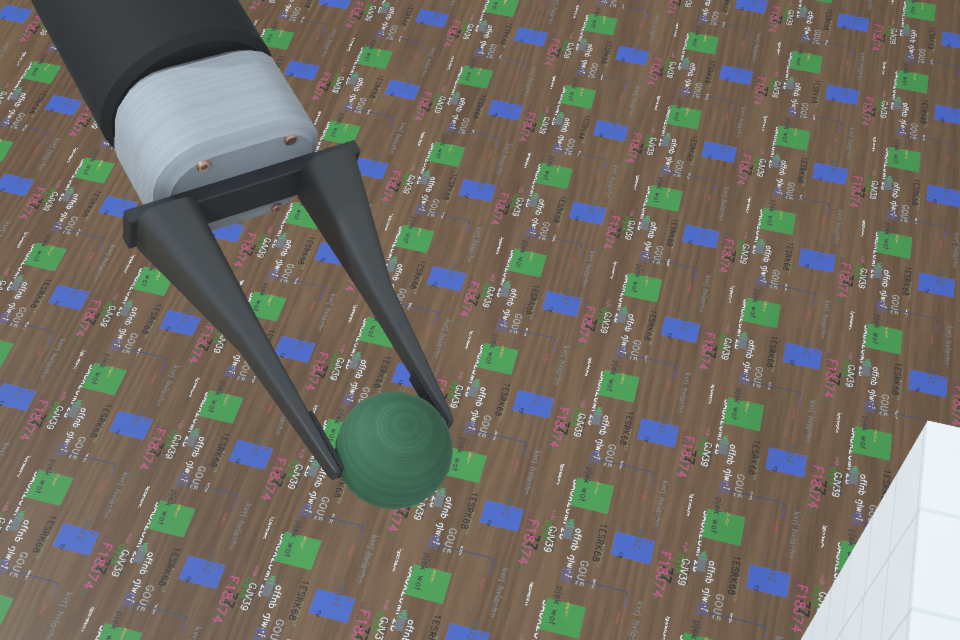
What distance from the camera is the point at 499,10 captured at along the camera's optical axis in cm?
200.4

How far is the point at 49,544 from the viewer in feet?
4.928

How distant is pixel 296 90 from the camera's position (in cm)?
191.0

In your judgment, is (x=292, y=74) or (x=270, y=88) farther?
(x=292, y=74)

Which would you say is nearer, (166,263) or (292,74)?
(166,263)

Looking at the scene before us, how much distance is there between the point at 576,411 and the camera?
1601 mm

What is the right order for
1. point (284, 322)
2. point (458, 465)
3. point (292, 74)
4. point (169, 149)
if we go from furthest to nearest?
point (292, 74), point (284, 322), point (458, 465), point (169, 149)

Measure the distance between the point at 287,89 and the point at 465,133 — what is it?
139.8 cm

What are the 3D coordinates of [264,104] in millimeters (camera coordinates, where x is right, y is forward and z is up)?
(-78, 462, 78)

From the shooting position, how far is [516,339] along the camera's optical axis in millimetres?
1661

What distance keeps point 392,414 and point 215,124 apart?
4.85 inches

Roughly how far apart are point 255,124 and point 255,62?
1.18 inches

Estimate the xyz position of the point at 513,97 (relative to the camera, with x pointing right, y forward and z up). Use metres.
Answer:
(0.050, 1.900, 0.330)

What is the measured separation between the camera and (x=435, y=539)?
1504 millimetres

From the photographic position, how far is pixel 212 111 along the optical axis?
0.455 meters

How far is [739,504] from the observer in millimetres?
1529

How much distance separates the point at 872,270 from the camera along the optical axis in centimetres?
172.1

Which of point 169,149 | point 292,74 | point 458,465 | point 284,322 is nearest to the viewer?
point 169,149

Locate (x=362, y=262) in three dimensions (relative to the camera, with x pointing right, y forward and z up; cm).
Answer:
(-4.2, 46.3, 2.1)

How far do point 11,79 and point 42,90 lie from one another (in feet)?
0.183

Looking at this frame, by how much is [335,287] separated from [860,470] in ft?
2.323

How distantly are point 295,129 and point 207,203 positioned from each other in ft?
0.136
